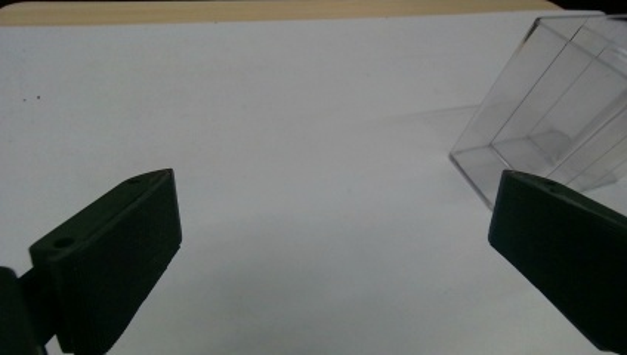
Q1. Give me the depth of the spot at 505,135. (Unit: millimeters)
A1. About 197 millimeters

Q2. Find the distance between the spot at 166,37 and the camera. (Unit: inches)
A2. About 11.7 inches

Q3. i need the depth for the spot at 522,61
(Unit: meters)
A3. About 0.174 meters

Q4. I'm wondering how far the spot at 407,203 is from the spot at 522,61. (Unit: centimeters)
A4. About 10.3 centimeters

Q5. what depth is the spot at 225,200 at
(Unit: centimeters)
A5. About 19.4 centimeters

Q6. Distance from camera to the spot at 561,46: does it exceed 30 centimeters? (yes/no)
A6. No

